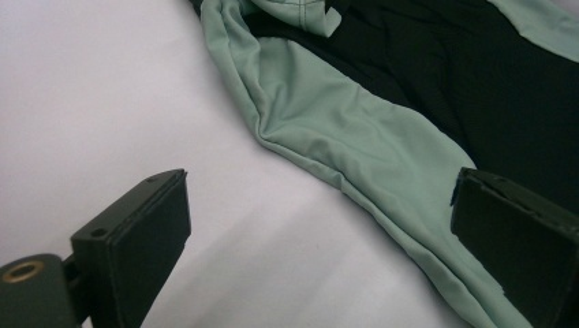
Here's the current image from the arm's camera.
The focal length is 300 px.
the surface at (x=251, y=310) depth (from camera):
5 in
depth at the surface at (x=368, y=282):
5 in
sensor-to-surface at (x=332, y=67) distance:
7 in
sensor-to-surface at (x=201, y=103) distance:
7 in
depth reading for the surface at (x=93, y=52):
7 in
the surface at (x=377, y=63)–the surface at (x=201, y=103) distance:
5 in
